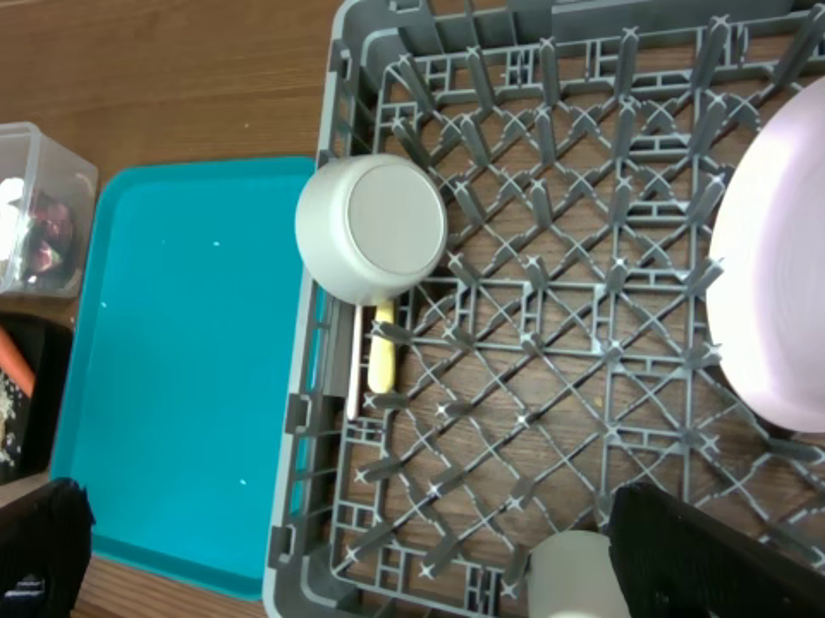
1. Along the approach vector, what's the offset from the TCP to the pinkish-white plate at (x=806, y=246)? Roughly is fine.
9 inches
2. I need to line up with the pinkish-white plate at (x=806, y=246). How far sideways? Roughly is fine.
10 inches right
